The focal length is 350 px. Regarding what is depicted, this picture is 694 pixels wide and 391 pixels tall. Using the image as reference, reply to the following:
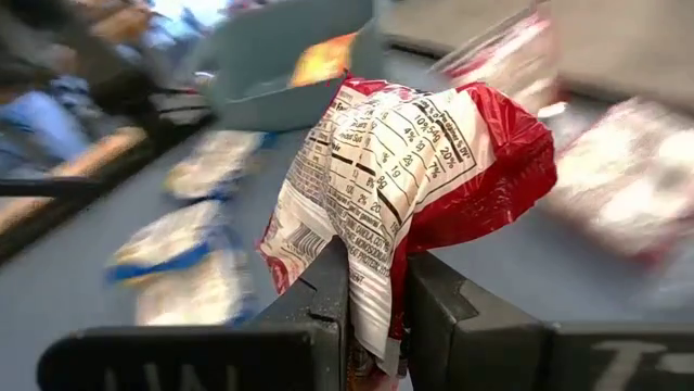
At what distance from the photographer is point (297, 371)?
1.38 inches

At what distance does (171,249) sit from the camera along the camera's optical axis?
0.333 m

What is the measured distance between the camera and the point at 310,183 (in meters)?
0.118

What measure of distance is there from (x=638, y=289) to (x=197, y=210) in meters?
0.406

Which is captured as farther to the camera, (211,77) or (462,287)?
(211,77)

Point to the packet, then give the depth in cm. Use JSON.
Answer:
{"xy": [367, 285], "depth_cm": 8.1}

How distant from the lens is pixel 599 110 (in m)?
0.366

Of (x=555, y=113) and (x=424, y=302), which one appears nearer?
(x=424, y=302)

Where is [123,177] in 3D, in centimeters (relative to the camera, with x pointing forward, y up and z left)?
(55.2, 2.4, 34.8)

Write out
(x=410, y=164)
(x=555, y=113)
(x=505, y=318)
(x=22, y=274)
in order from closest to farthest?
(x=505, y=318) → (x=410, y=164) → (x=555, y=113) → (x=22, y=274)

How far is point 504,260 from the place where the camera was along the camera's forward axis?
11.61 inches

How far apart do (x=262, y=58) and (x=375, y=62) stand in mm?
248

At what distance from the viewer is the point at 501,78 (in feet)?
1.020

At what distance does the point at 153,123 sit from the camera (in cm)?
55.1

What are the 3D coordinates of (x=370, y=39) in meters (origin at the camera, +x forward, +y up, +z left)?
(0.406, 0.177, -0.031)

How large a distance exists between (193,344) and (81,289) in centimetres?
50.3

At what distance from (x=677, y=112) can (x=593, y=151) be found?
121mm

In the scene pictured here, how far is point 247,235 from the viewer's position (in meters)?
0.400
